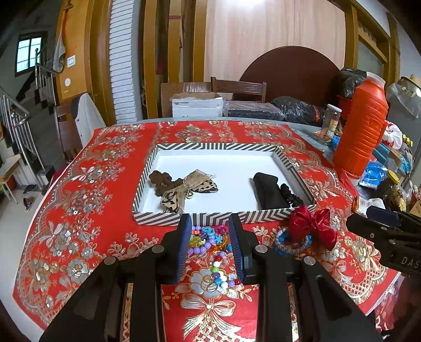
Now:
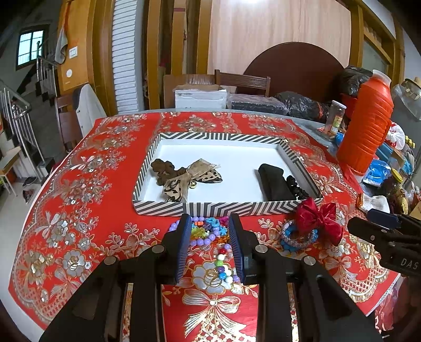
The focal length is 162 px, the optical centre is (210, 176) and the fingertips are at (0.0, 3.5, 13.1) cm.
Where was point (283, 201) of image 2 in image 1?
[276, 209]
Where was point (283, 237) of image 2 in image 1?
[277, 244]
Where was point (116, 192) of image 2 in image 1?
[116, 203]
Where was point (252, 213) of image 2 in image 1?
[246, 221]
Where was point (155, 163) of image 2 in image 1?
[153, 175]
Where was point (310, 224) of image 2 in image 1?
[303, 230]
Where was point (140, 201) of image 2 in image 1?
[139, 212]
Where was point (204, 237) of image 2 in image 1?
[200, 245]
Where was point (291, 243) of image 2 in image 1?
[284, 249]
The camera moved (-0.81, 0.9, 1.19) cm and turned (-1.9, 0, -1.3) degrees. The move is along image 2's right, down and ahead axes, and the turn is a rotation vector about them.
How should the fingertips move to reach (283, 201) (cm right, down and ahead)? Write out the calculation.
In image 1: (276, 209)
Lens distortion: small
With the camera's turn undone = (276, 209) rotated by (1.9, 0, 1.3) degrees = (275, 205)
Parallax in x = 275 − 283 = -8 px, too small to triangulate
Depth ≈ 23.3 cm
Right of the camera ≈ 11.3 cm
Down from the camera ≈ 3.8 cm
Offset = (right, down, depth) − fingertips = (11.3, 3.8, 23.3) − (0.0, 3.5, 13.1) = (11.3, 0.3, 10.2) cm
Would the fingertips close on that exact spot? no
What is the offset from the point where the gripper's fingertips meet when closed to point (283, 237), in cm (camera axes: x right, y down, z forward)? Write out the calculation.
In image 1: (277, 244)
Lens distortion: too large to triangulate
Depth ≈ 21.1 cm
Right of the camera ≈ 10.8 cm
Down from the camera ≈ 9.0 cm
Offset = (right, down, depth) − fingertips = (10.8, 9.0, 21.1) − (0.0, 3.5, 13.1) = (10.8, 5.5, 8.0) cm
Would the fingertips close on that exact spot? no
